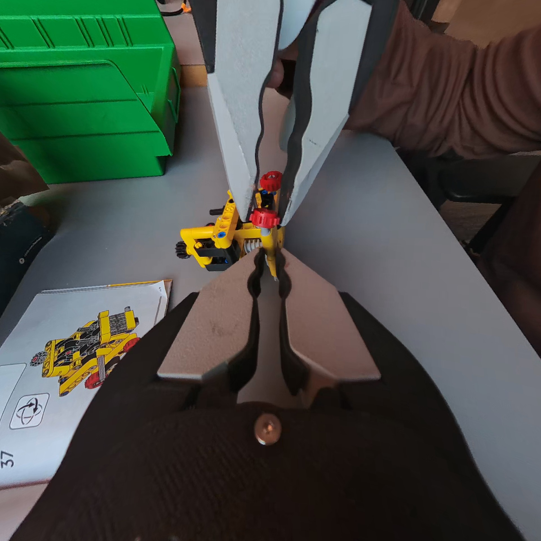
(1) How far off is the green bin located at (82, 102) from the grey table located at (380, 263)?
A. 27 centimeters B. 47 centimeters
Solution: A. 27 centimeters
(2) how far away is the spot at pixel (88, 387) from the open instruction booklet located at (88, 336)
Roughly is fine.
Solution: 3 centimeters
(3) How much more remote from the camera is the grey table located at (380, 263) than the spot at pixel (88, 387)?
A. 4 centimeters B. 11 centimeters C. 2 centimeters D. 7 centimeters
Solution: D. 7 centimeters
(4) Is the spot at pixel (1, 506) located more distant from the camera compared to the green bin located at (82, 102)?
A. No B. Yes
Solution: A. No
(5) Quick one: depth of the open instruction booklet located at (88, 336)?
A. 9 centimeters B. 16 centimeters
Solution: B. 16 centimeters
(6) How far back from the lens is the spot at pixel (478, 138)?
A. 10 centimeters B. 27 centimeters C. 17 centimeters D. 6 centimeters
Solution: B. 27 centimeters
